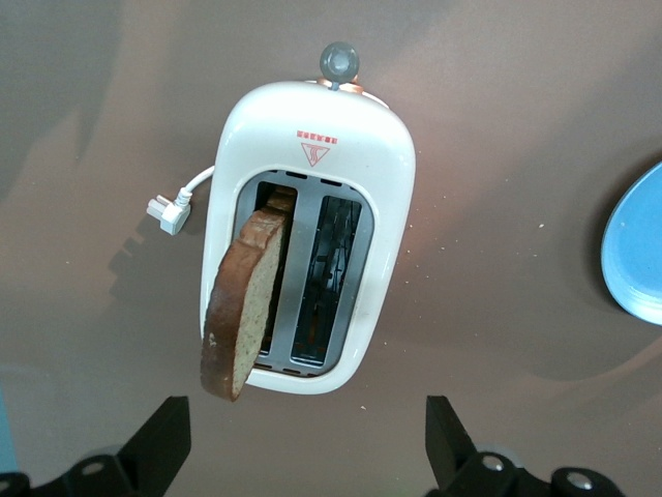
depth of the toaster @ (310, 266): 27.4 centimetres
depth of the point at (541, 257): 42.9 centimetres
depth of the point at (172, 34): 36.3 centimetres
depth of the point at (506, 405): 50.4 centimetres
depth of the point at (92, 362): 50.4 centimetres
